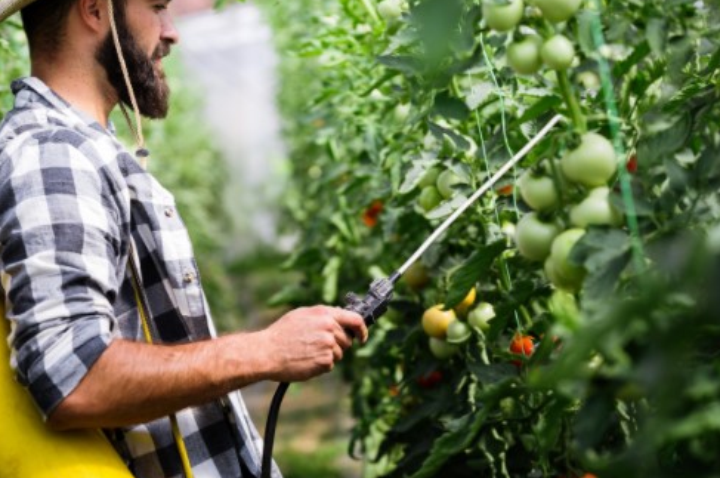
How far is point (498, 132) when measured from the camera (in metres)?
1.51

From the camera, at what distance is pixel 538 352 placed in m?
1.24

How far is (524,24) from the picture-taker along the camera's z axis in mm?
1175

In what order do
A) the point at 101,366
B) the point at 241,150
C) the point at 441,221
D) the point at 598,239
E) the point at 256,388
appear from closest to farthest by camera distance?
the point at 598,239 → the point at 101,366 → the point at 441,221 → the point at 256,388 → the point at 241,150

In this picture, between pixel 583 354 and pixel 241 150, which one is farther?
pixel 241 150

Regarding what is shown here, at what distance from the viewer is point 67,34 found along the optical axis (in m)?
1.61

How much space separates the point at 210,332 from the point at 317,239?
1246 millimetres

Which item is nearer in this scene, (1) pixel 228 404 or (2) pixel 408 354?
(1) pixel 228 404

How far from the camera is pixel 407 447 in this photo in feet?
6.65

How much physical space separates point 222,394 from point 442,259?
0.67 m

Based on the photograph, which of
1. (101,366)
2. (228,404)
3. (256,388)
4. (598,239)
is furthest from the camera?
(256,388)

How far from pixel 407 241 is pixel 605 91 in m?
1.10

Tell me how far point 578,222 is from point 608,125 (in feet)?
0.61

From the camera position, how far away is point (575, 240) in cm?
102

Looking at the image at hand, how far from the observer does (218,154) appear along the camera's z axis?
362 inches

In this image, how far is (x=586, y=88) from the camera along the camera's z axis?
67.1 inches

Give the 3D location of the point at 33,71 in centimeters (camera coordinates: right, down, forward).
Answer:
(-52, -26, 162)

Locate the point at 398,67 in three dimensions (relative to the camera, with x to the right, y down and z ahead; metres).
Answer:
(0.05, -0.24, 1.47)

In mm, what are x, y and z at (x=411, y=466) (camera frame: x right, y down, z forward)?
(97, 428, 1967)

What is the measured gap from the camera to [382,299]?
151 centimetres

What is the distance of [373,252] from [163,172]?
3.46 metres

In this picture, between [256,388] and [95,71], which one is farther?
[256,388]

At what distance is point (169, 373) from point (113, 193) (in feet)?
0.89
